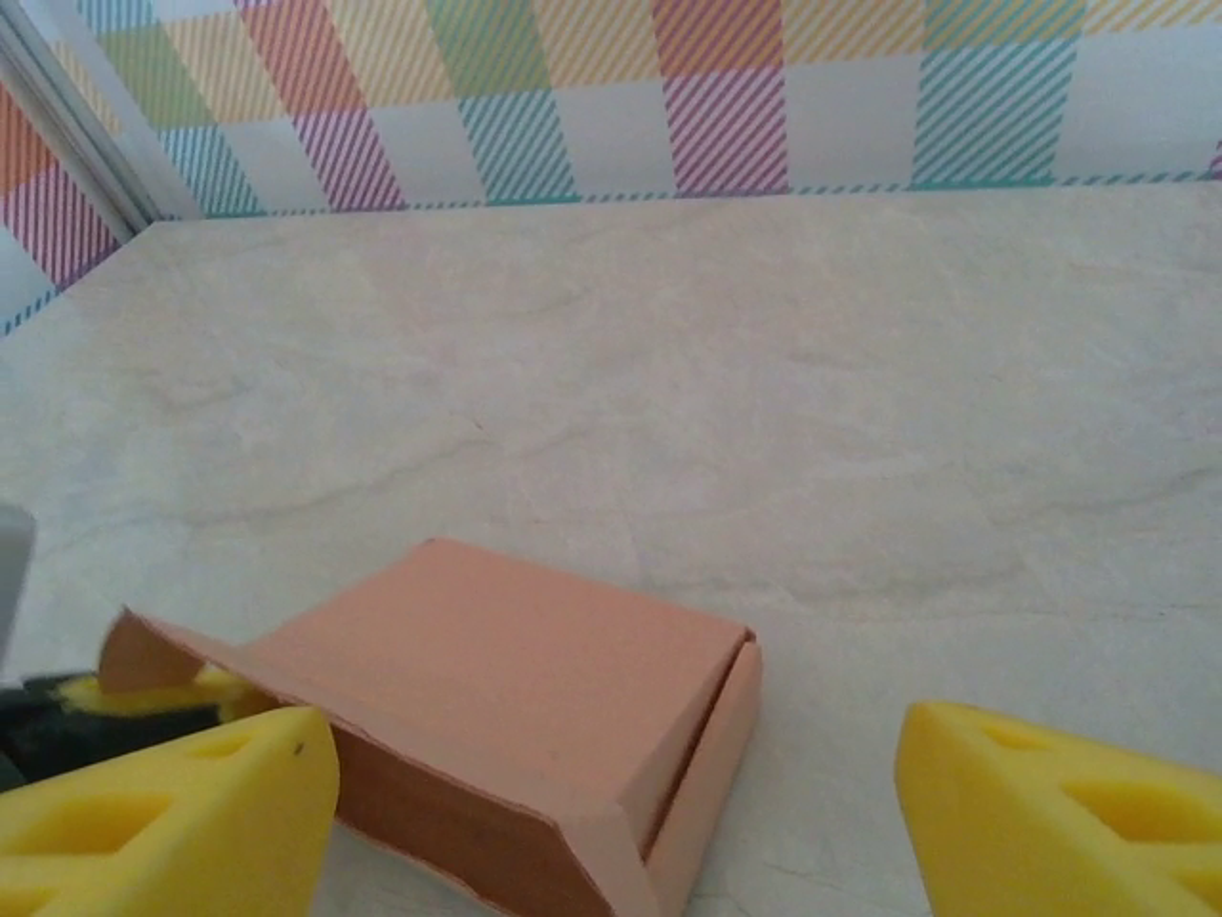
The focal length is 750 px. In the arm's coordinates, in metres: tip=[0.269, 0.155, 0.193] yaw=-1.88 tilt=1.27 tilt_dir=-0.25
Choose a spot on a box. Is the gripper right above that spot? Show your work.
Box: at (516, 698)
Going straight down, the gripper lands: below the image
Gap right in the image ≈ -0.051 m
Gap up in the image ≈ 0.072 m
Image right, in the arm's axes = (cos(yaw), sin(yaw)) = (cos(-1.88), sin(-1.88)) = (-0.304, -0.953)
Image up, in the arm's axes = (-sin(yaw), cos(yaw)) = (0.953, -0.304)
Move = gap right · image right + gap up · image up = -0.051 · (-0.304, -0.953) + 0.072 · (0.953, -0.304) = (0.084, 0.027) m
New position = tip + move = (0.269, 0.155) + (0.084, 0.027) = (0.353, 0.182) m
Distance to move = √(0.084² + 0.027²) = 0.088 m
Lined up (within 0.02 m)? 0.088 ≥ 0.02, so no
